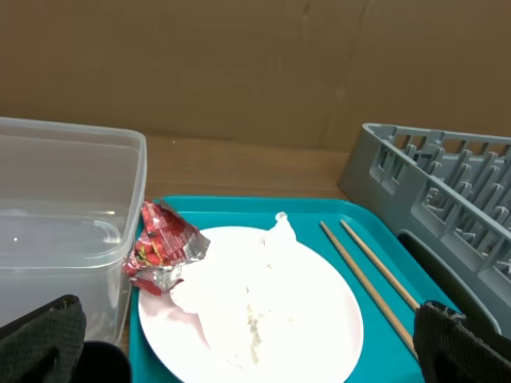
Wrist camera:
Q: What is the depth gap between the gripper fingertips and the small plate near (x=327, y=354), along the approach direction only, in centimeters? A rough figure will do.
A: 11 centimeters
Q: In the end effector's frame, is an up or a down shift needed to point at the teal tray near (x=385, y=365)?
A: down
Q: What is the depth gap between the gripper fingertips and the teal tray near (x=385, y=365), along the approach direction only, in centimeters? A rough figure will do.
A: 12 centimeters
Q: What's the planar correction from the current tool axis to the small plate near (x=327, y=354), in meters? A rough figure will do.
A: right: 0.06 meters, down: 0.16 meters
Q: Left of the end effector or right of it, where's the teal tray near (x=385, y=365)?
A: right
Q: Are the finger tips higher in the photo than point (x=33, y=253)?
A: no
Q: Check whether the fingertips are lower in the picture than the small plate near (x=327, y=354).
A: no
